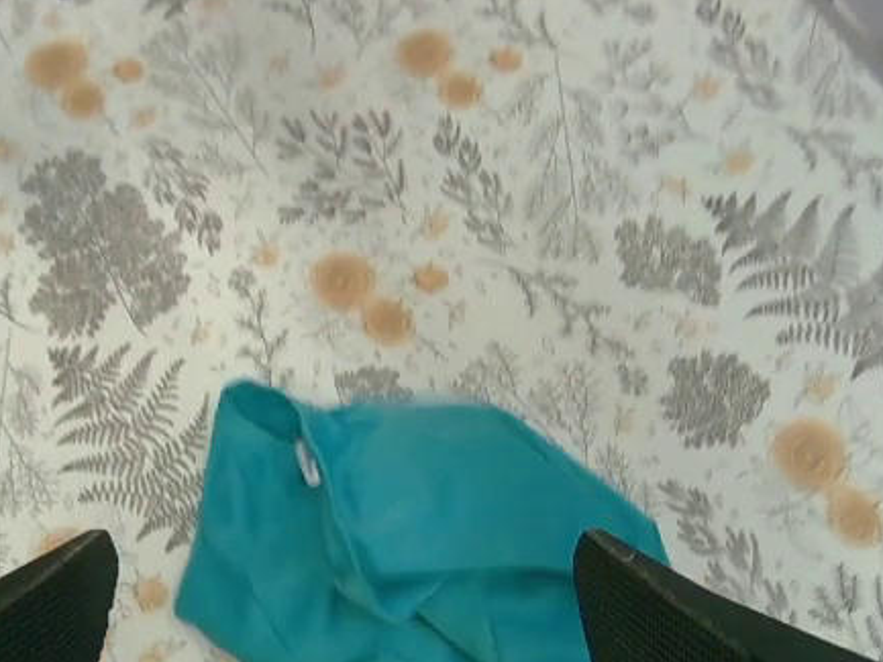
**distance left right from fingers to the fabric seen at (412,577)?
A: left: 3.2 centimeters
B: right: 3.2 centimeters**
B

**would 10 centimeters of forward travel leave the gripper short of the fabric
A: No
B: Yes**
B

